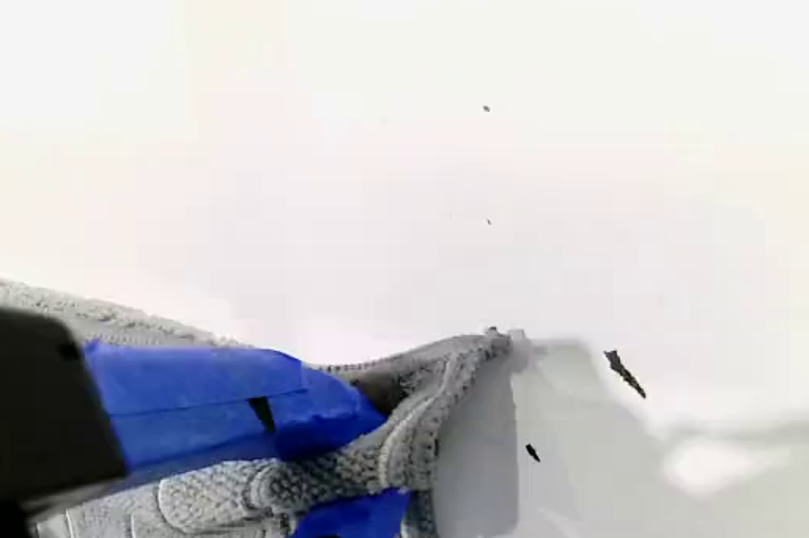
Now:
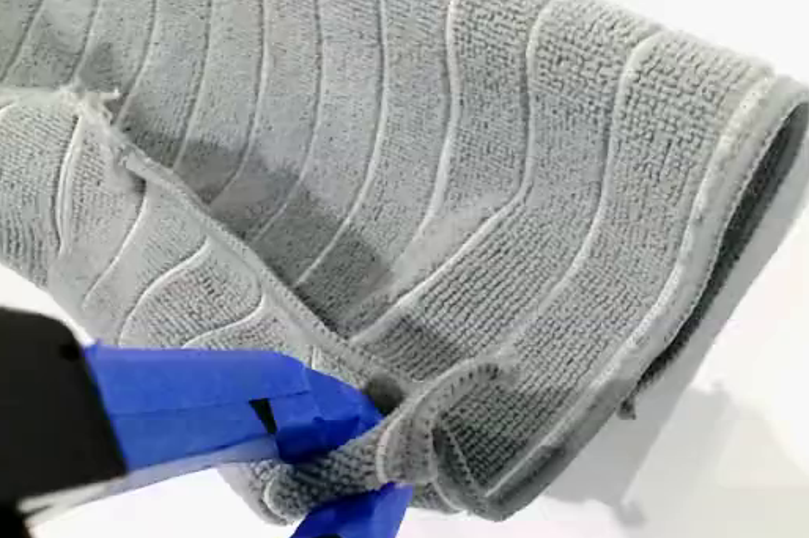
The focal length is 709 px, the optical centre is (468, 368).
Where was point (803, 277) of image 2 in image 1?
out of view
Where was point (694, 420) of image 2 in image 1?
out of view
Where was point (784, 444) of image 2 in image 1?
out of view
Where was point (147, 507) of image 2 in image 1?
out of view
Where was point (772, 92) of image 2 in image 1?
out of view
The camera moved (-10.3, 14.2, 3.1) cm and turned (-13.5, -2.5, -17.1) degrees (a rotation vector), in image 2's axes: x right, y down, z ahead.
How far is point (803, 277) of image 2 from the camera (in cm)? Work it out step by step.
Same point in image 1: out of view, so can't triangulate
Depth ~ 15.5 cm
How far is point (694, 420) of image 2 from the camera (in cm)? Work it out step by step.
Same point in image 1: out of view, so can't triangulate
Depth ~ 17.7 cm
